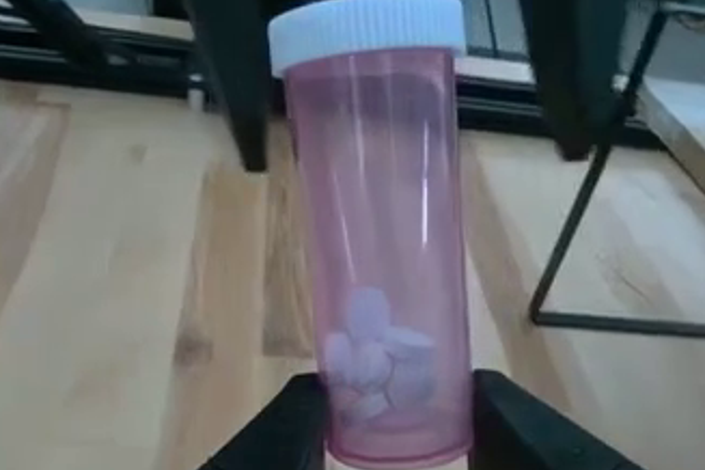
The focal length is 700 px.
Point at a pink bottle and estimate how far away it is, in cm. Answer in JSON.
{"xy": [363, 48], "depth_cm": 8.5}
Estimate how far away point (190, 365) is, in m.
0.340
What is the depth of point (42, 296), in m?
0.363
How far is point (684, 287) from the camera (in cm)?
45.5
